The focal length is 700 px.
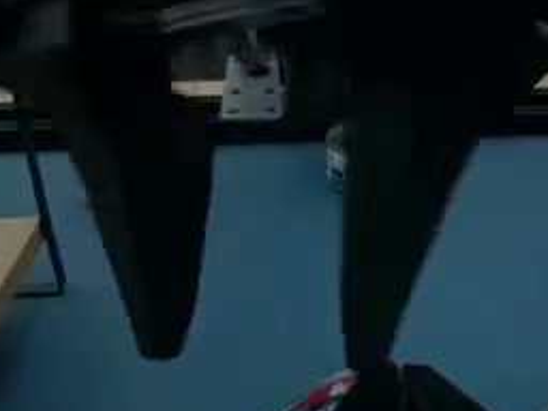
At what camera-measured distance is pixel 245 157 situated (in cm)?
55.0

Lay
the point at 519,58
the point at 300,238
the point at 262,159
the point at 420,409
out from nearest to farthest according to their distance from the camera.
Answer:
the point at 420,409 < the point at 519,58 < the point at 300,238 < the point at 262,159

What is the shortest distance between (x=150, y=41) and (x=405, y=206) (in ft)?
0.264

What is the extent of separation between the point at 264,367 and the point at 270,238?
0.122m

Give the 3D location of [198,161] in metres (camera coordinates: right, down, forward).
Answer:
(-0.021, -0.012, 0.198)

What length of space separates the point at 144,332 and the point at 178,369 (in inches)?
6.36

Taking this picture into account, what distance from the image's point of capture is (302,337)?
342 millimetres

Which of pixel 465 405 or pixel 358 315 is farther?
pixel 358 315

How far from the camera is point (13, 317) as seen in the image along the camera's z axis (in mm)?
369

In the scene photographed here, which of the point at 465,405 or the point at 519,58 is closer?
the point at 465,405

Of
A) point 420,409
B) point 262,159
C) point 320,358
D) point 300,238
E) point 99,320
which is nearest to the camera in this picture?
point 420,409

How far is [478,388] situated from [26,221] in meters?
0.239

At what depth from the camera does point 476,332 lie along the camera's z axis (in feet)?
1.106

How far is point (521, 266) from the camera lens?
39.1 cm

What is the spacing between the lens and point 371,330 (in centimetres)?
14.2

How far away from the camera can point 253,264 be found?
40.7 cm

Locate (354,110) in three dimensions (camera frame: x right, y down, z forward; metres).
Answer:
(0.016, -0.018, 0.138)

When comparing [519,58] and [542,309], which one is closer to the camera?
[519,58]

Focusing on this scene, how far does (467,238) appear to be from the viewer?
1.385 ft

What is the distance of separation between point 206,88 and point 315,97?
134 mm

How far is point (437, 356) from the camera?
32.3cm

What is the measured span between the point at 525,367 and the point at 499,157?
0.255 metres

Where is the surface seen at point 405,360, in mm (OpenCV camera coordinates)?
(63, 74, 321)
